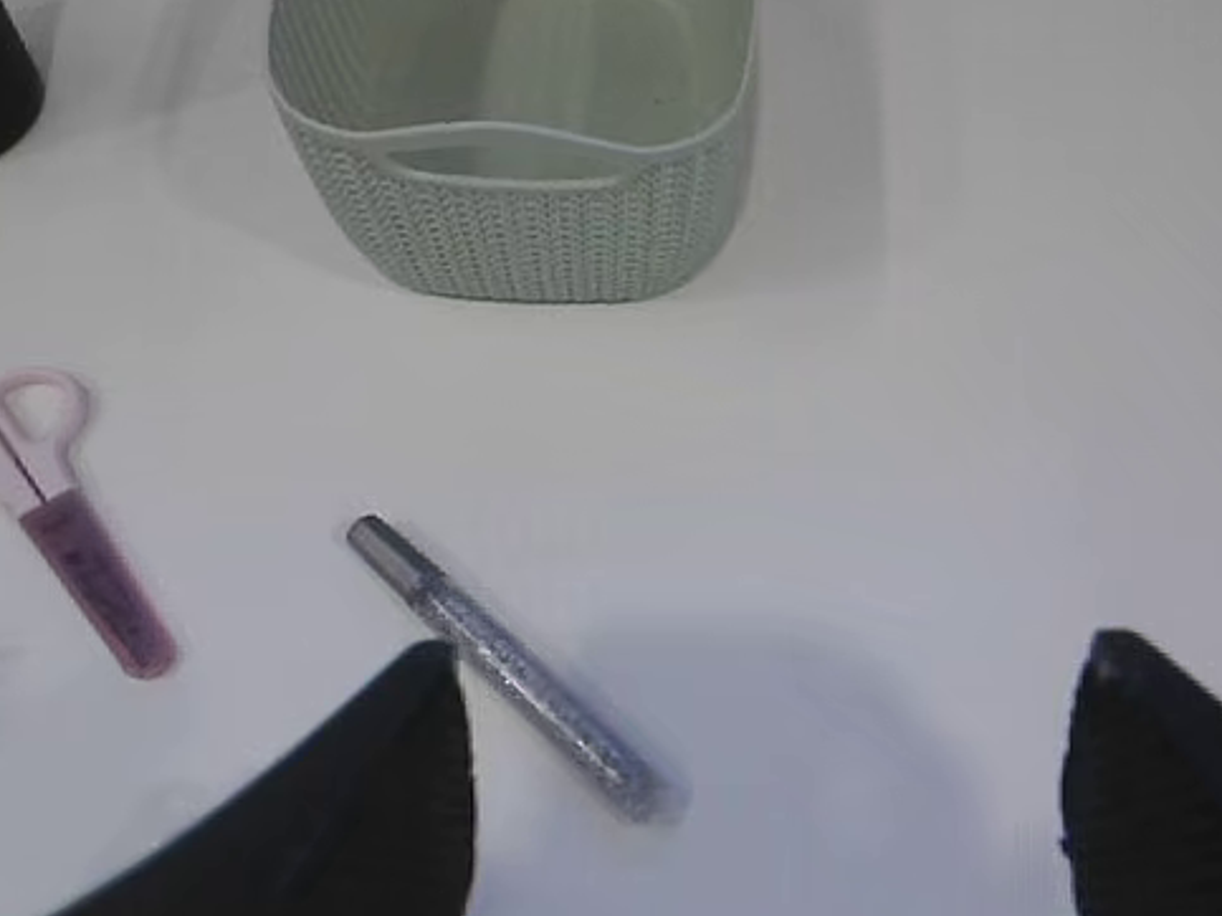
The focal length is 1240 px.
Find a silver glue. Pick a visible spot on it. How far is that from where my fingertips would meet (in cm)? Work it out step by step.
Where the fingertips would meet: at (761, 672), depth ≈ 12.1 cm
Silver glue: at (504, 666), depth ≈ 36.4 cm
Forward = object depth - fingertip depth = 36.4 - 12.1 = 24.3 cm
Right of the fingertips ≈ -7.8 cm
Down from the fingertips ≈ 4.9 cm
Total distance = √(forward² + right² + down²) = √(24.3² + (-7.8)² + 4.9²) = 26.0 cm
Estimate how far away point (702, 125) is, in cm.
50.5
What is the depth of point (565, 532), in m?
0.404
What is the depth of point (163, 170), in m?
0.473
